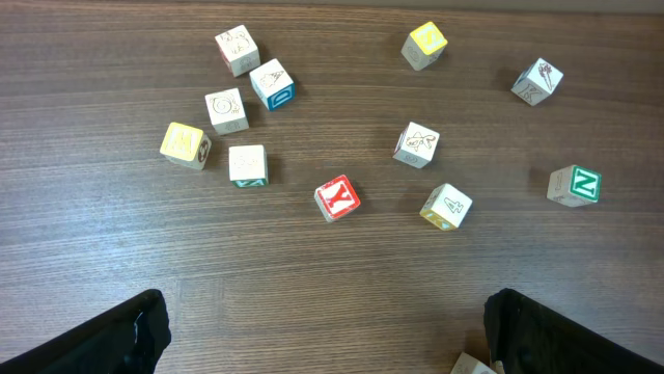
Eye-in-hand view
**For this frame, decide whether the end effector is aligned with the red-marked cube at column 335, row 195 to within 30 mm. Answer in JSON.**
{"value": false}

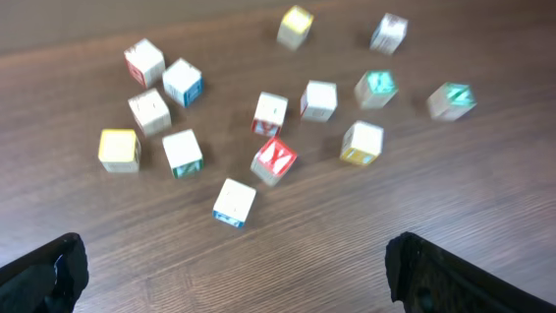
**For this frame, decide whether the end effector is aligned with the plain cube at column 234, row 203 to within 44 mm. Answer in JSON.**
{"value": false}

